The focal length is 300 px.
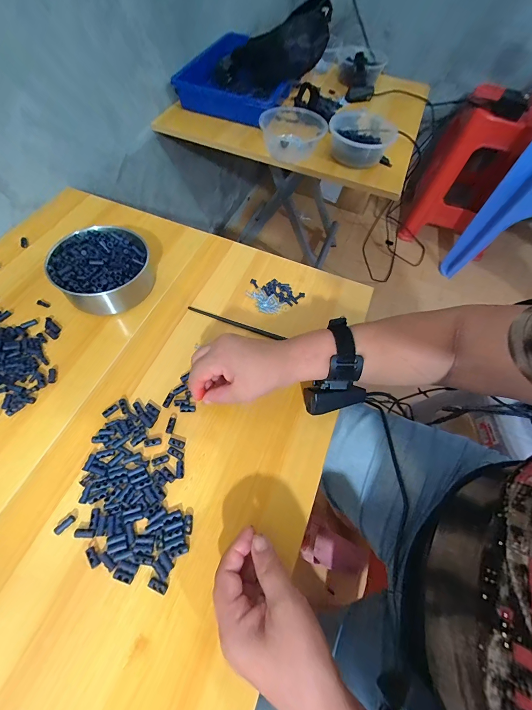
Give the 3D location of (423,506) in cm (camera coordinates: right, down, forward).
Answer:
(19.3, 18.6, 36.9)

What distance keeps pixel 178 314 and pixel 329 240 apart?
0.847 m

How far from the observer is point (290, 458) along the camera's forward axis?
1.131ft

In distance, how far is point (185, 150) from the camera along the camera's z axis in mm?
764

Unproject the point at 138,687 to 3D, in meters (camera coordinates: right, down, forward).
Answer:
(-0.104, 0.272, 0.247)

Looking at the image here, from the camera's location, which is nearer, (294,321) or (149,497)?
(149,497)

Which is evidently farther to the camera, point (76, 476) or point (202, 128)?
point (202, 128)

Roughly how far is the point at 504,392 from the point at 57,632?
1.481 feet

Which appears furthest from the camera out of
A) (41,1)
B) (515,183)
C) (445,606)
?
(515,183)

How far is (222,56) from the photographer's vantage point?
0.624m

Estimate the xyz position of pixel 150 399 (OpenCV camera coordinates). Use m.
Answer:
(-0.140, 0.054, 0.366)

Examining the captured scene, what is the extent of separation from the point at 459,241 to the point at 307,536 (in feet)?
3.541

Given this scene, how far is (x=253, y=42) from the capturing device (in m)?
0.617

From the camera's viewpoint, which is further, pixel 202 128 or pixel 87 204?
pixel 202 128

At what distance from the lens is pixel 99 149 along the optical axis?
564 mm

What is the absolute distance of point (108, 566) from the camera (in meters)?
0.280

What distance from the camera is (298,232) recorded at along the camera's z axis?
0.904 m

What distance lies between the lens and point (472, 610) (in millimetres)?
225

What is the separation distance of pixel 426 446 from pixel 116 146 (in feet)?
2.519

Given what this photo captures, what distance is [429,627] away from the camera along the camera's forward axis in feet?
0.825

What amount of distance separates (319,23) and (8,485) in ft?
2.855

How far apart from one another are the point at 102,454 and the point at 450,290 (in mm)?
1174

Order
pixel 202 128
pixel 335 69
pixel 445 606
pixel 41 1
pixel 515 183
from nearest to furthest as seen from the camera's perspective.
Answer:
pixel 445 606, pixel 41 1, pixel 202 128, pixel 335 69, pixel 515 183
